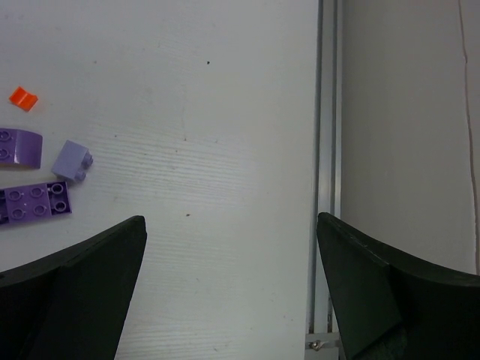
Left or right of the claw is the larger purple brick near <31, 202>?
left
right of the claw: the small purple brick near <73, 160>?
no
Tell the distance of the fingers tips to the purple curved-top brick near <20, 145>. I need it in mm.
226
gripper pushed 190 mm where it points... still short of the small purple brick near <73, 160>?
no
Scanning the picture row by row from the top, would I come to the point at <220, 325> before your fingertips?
no
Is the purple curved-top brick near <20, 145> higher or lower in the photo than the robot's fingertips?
higher
